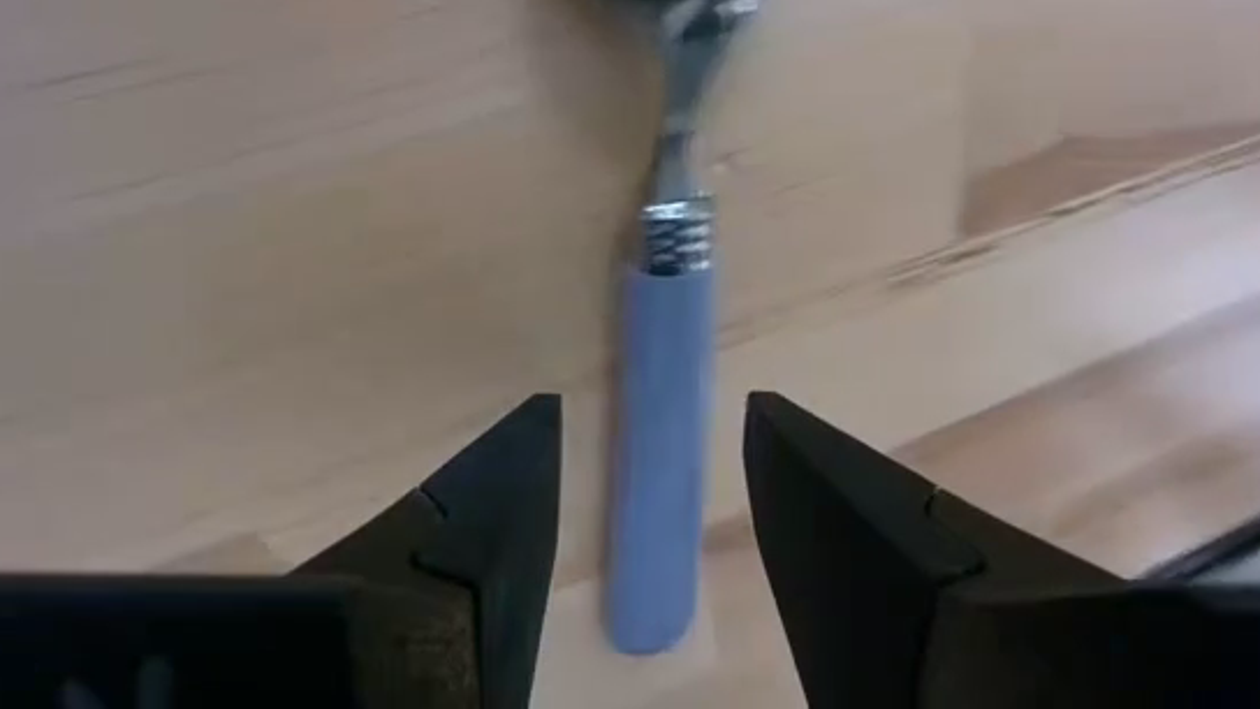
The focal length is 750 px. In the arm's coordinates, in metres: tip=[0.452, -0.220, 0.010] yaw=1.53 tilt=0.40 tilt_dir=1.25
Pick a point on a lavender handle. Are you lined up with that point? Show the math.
Lavender handle: pixel (658, 432)
Spot straight below the gripper: (651, 413)
Error right in the picture ≈ 0.001 m
Error up in the picture ≈ -0.004 m
Picture right, in the arm's axes = (cos(yaw), sin(yaw)) = (cos(1.53), sin(1.53)) = (0.041, 0.999)
Picture up, in the arm's axes = (-sin(yaw), cos(yaw)) = (-0.999, 0.041)
Move = error right × picture right + error up × picture up = 0.001 × (0.041, 0.999) + (-0.004) × (-0.999, 0.041) = (0.004, 0.001) m
Target = tip + move = (0.452, -0.220) + (0.004, 0.001) = (0.456, -0.219) m
Distance to move = √(0.004² + 0.001²) = 0.004 m
Lined up (within 0.02 m)? 0.004 < 0.02, so yes
